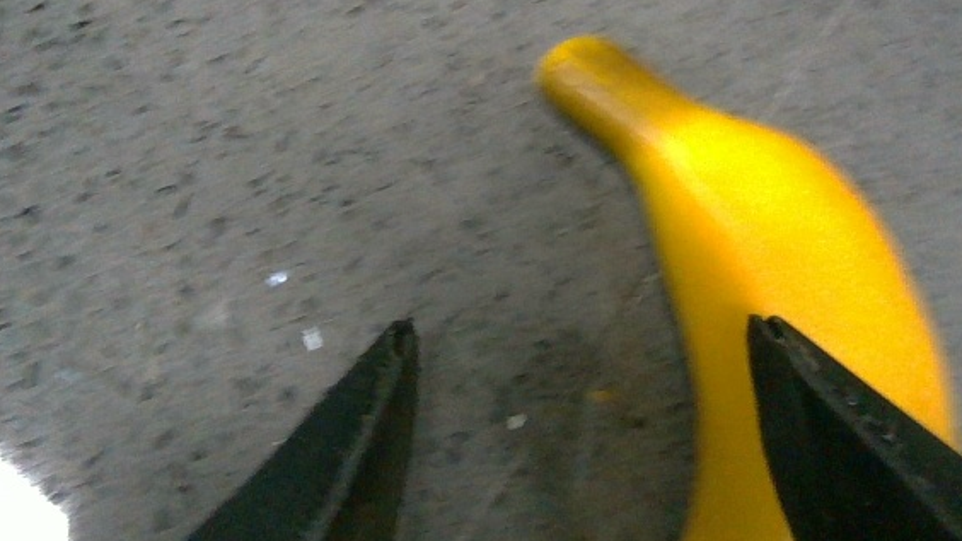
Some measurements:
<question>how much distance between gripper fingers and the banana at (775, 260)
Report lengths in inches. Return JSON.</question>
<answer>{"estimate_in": 1.6}</answer>
